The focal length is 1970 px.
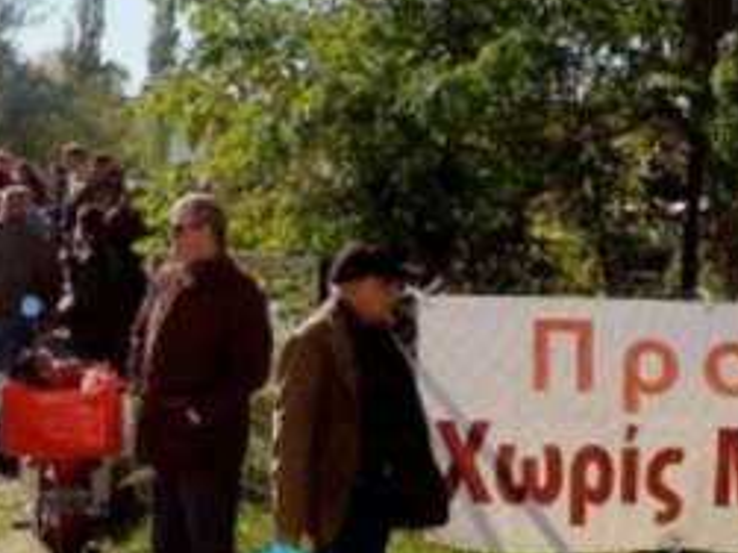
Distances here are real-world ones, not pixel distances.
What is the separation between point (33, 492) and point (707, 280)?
4.01m

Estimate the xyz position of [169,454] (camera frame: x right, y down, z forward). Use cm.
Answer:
(-84, 74, 821)

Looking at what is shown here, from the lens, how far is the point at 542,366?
8.65 m

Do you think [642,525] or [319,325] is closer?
[319,325]

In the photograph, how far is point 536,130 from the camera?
10695 mm

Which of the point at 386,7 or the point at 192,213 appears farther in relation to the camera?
the point at 386,7

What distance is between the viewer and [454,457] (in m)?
8.65

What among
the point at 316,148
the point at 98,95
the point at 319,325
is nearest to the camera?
the point at 319,325

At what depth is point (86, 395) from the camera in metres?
9.35

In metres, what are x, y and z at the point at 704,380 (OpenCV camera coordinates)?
(1.45, 0.45, 8.64)

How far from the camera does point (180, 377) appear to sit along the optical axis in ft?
26.8

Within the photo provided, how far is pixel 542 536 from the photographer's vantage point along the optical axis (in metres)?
8.69

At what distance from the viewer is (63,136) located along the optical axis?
5827 centimetres

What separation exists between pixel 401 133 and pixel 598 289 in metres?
1.66

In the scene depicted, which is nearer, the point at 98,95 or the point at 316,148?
the point at 316,148

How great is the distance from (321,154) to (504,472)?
266 centimetres

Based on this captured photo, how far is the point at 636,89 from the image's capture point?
1076 cm

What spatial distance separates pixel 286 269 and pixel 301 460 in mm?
4014

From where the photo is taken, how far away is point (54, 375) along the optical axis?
9710 mm

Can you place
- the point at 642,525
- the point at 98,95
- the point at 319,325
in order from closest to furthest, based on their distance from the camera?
the point at 319,325
the point at 642,525
the point at 98,95

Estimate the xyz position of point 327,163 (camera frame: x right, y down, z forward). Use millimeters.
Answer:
(-225, -616, 10717)

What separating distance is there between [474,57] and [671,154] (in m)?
1.43

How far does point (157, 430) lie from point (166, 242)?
13.3 feet
